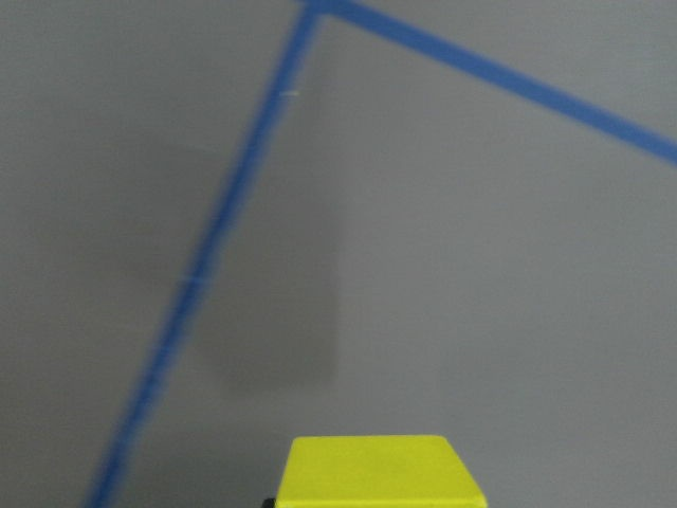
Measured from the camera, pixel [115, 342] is 219 mm away.
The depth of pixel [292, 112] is 219 mm.
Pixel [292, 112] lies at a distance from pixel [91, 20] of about 93 mm.
